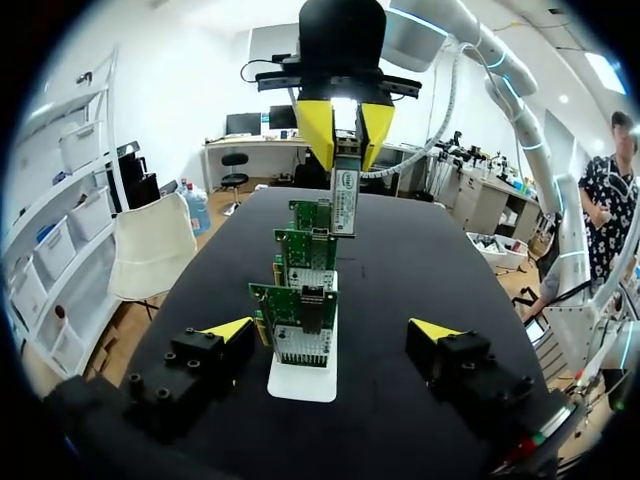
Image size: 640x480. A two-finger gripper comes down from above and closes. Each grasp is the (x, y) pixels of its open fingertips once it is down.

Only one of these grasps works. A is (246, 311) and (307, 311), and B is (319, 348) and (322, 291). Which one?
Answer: B

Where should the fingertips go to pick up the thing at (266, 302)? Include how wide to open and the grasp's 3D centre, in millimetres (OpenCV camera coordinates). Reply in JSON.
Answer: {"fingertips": [[249, 300], [341, 325]], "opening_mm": 77, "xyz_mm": [-29, 53, 155]}

